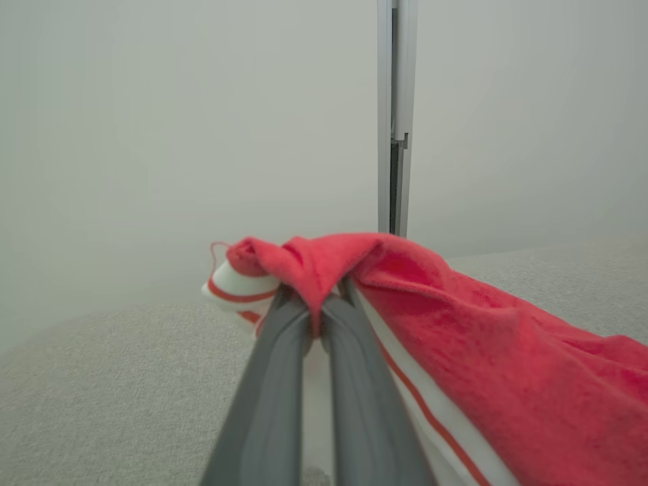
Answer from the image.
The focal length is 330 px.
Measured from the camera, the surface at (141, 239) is 68.9 cm away.
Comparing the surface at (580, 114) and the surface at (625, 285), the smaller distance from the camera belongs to the surface at (625, 285).
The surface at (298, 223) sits 73.8 cm from the camera.
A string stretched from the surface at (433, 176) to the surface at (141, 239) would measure 66.5 cm.
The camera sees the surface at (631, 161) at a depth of 83.0 cm.
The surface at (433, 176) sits 76.4 cm from the camera.
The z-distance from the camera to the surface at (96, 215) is 65.5 cm.
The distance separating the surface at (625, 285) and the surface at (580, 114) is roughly 59.2 cm.
